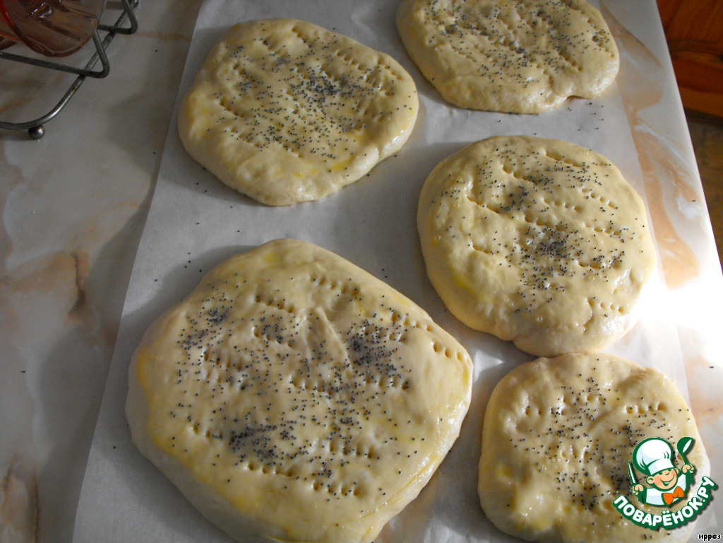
foreground pick, the surface at (299, 289) vs the surface at (248, 45): the surface at (299, 289)
depth reading for the surface at (66, 307): 40.4 cm
sensor-to-raw pita dough located at (294, 110) distance: 45.1 cm
the surface at (28, 185) camera depth: 43.8 cm
